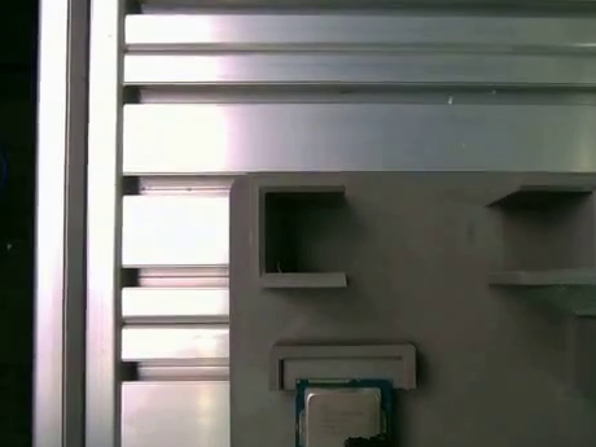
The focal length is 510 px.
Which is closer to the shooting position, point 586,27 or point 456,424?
point 456,424

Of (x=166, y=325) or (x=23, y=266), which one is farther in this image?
(x=23, y=266)

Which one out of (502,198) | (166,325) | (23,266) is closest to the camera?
(502,198)

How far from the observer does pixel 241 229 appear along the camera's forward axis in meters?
0.220

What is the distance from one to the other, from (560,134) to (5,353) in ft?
3.873

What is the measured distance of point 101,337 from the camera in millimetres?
224

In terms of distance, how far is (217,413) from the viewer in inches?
8.56

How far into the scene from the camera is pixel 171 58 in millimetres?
235

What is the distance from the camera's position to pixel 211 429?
217 millimetres

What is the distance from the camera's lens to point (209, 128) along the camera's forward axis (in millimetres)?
231

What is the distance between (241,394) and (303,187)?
92 millimetres

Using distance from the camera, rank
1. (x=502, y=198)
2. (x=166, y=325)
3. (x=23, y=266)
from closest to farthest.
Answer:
(x=502, y=198), (x=166, y=325), (x=23, y=266)

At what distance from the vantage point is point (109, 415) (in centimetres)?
22.1

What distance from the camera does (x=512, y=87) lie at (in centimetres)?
22.6

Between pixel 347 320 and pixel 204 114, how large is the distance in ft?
0.359

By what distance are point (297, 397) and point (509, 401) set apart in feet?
0.294

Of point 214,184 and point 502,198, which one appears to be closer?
point 502,198

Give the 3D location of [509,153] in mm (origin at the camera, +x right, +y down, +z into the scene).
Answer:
(94, -31, 221)

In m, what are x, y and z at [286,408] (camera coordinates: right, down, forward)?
(-0.004, 0.077, 0.209)

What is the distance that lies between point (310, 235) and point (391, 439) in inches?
3.56

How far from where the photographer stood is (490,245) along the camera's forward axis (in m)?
0.212

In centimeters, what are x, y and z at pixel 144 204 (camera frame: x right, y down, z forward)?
(-6.6, -0.8, 22.9)

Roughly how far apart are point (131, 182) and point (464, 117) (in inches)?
5.89
